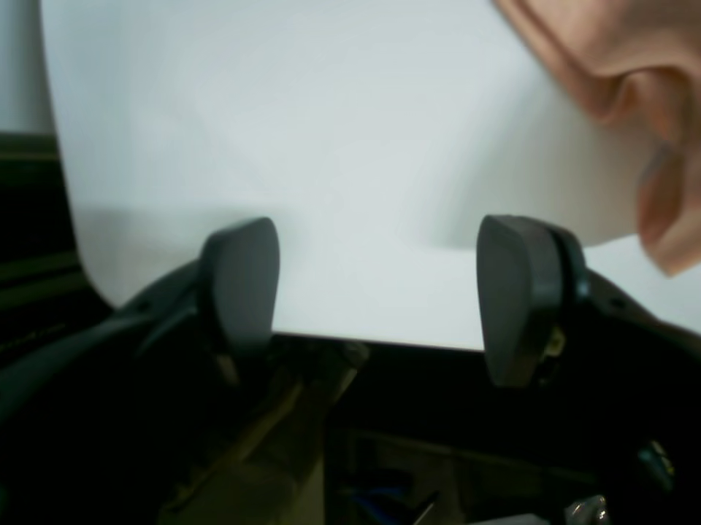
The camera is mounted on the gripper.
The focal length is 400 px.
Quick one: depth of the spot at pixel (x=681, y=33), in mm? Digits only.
149
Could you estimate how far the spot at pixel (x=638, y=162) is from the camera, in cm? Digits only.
16.5
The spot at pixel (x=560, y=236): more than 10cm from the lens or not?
Nope.
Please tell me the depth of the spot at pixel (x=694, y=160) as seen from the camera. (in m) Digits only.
0.148
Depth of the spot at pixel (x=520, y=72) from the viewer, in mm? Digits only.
178
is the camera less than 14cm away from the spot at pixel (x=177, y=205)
Nope.
